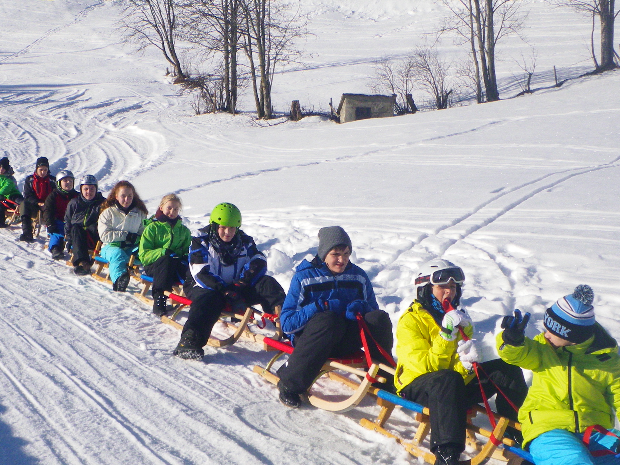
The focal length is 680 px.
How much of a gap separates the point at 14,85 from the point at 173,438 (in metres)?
29.5

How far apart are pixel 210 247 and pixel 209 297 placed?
1.66ft

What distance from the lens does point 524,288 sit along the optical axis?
20.8ft

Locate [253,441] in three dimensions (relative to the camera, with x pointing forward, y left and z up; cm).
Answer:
(395, 33, -123)

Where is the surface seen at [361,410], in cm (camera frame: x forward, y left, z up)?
(452, -32, -117)

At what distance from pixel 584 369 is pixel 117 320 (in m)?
3.94

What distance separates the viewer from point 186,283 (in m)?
5.89

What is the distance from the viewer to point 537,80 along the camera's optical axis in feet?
92.4

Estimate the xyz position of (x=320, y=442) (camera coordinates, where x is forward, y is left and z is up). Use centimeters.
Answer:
(405, -6, -124)

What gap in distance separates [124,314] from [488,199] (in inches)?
224

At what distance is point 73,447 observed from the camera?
364cm

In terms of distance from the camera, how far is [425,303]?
13.8 feet

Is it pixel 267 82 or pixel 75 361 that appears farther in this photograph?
pixel 267 82

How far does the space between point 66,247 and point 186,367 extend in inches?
158

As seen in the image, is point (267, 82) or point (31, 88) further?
point (31, 88)

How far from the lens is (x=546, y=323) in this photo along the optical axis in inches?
142

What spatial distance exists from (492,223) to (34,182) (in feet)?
20.9

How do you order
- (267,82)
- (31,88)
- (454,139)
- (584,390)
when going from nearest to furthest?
(584,390), (454,139), (267,82), (31,88)

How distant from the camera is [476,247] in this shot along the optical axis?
760cm

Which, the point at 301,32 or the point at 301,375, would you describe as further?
the point at 301,32

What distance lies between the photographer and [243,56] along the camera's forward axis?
37.2m

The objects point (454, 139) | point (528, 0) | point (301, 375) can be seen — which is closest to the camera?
point (301, 375)

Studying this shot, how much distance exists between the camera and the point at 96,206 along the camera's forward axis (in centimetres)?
794
